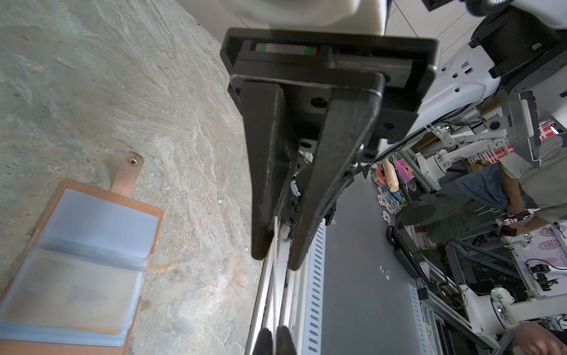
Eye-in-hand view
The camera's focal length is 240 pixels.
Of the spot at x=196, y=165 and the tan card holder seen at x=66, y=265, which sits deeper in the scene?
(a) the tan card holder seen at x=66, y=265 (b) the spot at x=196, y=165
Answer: b
